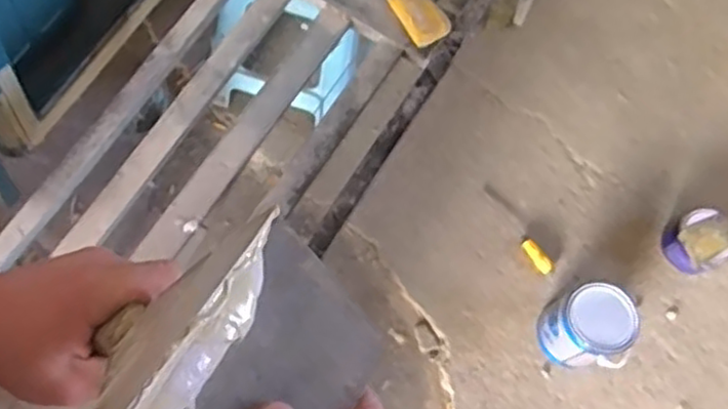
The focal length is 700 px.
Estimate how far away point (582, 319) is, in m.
1.500
